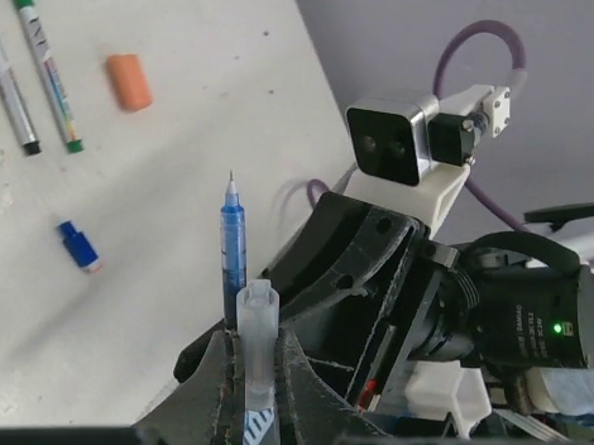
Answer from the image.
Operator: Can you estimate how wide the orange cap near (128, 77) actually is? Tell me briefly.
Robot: About 2.7 centimeters across.
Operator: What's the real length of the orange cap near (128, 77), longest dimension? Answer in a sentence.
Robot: It comes to about 4.2 centimeters.
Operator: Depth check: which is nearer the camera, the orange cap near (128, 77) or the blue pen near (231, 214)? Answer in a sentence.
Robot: The blue pen sits closer.
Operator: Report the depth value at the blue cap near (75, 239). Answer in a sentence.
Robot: Its depth is about 34.8 centimeters.
